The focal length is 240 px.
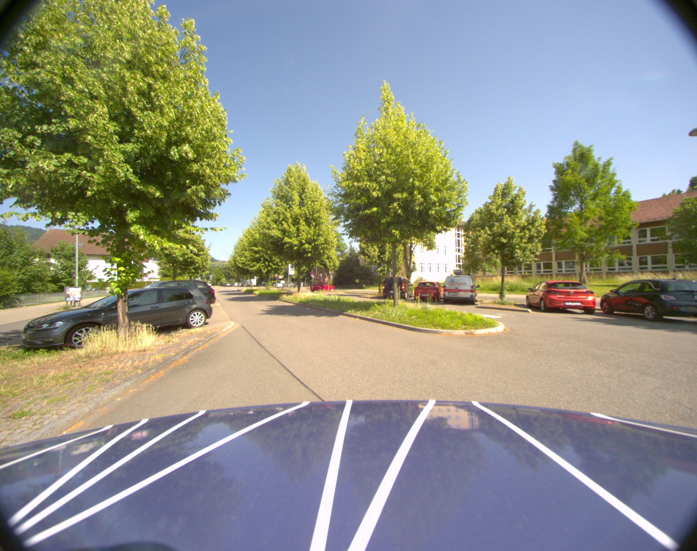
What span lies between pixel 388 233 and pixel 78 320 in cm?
866

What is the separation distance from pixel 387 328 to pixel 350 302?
22.2 feet

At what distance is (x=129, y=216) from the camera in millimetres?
5145

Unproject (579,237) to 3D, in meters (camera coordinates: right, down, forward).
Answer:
(20.35, -3.58, 21.74)

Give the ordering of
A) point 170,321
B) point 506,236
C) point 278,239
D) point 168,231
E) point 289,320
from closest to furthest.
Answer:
point 168,231, point 170,321, point 289,320, point 506,236, point 278,239

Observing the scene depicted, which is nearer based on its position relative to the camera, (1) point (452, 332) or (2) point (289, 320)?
(1) point (452, 332)

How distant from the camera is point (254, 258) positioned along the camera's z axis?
88.5 ft

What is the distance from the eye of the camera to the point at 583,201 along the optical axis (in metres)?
22.9

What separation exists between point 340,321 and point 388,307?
206 centimetres

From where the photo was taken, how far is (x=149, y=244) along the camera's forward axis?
501cm

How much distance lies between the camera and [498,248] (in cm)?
1355

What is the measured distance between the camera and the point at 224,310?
561 inches

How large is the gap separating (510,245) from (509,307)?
3208 millimetres

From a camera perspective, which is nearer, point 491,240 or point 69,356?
point 69,356

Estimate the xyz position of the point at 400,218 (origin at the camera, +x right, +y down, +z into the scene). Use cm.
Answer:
(164, -191, 788)

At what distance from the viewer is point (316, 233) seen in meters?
16.7

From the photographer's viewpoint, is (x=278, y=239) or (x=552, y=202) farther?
(x=552, y=202)

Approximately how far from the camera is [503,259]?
13.4 m

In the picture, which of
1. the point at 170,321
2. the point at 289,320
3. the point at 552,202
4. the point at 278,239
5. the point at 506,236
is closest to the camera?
the point at 170,321

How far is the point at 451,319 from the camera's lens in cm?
776

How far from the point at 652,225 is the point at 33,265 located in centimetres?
6356

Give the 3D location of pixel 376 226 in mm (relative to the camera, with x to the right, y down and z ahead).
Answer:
(957, -1876, 8906)

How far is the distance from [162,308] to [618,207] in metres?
32.3
